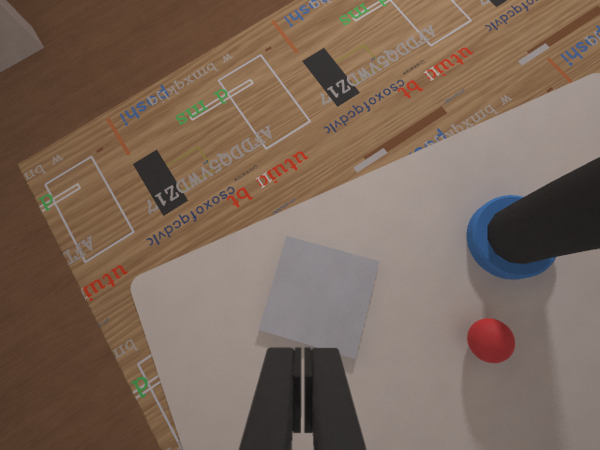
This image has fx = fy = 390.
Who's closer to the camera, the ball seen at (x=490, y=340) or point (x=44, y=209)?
ball seen at (x=490, y=340)
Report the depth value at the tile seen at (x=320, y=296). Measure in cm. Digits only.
42.0
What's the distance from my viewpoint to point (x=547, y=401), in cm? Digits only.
39.1
